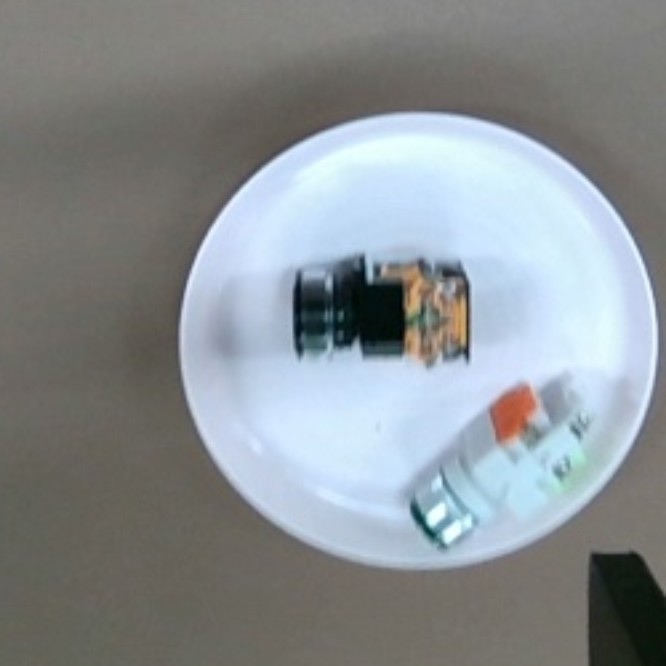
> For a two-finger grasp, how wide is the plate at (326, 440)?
187 millimeters
